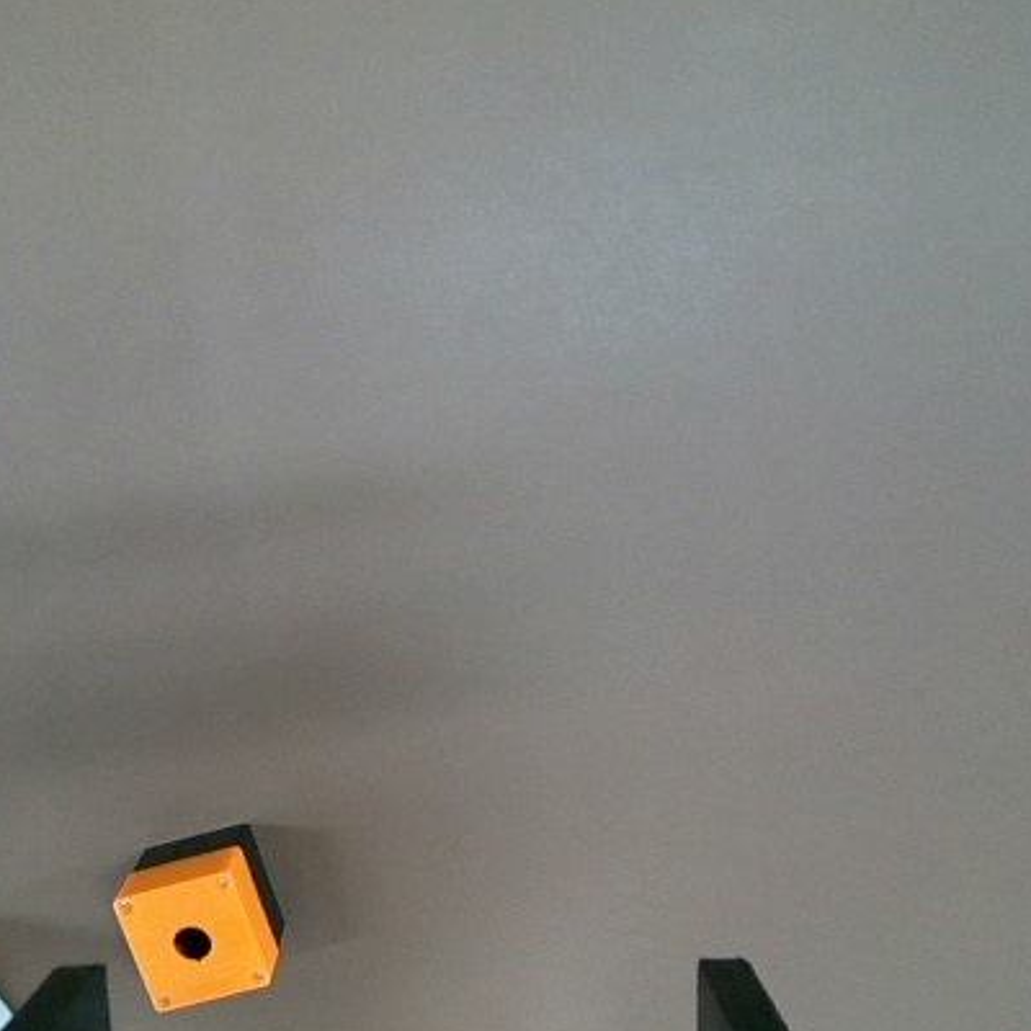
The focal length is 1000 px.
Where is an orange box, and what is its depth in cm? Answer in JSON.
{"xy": [197, 911], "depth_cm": 57.3}
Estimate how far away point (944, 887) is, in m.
0.648
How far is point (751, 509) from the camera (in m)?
0.583
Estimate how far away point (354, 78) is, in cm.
52.2
